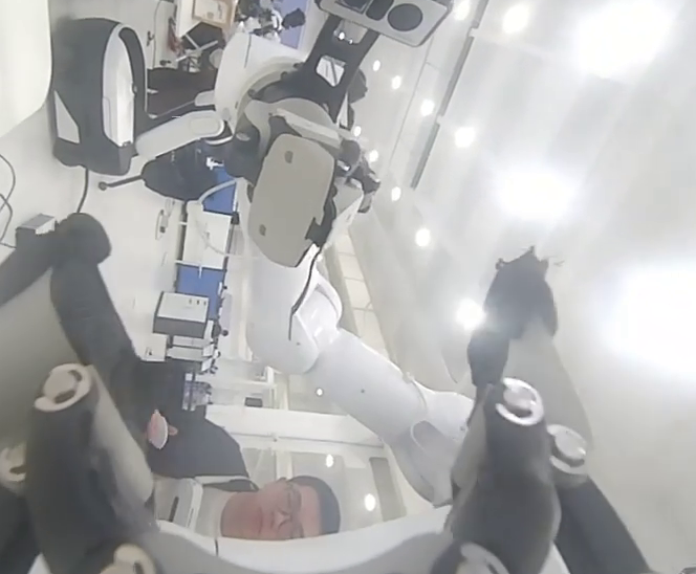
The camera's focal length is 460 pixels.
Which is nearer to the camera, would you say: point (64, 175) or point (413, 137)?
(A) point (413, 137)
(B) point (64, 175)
B

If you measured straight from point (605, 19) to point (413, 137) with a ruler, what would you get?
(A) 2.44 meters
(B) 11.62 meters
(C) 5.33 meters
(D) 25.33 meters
A

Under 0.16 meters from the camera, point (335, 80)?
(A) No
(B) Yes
A

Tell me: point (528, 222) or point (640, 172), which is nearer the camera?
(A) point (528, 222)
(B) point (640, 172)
B

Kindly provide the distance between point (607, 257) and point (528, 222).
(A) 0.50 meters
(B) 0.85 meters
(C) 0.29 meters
B

